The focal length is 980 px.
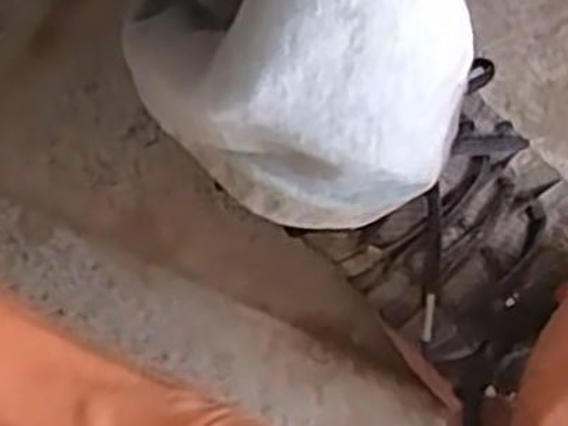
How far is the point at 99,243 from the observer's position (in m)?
0.49

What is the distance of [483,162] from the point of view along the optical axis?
1.311 feet

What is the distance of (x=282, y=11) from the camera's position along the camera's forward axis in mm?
191

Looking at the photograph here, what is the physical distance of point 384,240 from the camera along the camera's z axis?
0.39 meters

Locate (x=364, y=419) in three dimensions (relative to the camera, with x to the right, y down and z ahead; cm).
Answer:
(3.7, 9.4, 43.9)

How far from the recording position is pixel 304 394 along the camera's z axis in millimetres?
447

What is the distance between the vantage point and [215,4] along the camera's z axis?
1.070ft

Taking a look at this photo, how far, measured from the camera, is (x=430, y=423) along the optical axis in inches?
17.11

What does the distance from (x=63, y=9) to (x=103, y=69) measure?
43 millimetres

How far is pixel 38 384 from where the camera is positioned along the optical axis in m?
0.31

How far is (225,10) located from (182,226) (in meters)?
0.18

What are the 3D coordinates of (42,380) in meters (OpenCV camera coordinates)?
(-0.073, 0.052, 0.312)

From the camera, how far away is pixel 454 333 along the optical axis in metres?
0.40

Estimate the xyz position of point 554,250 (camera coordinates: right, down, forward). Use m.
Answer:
(0.115, 0.016, 0.404)

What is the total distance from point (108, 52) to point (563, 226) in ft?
0.81
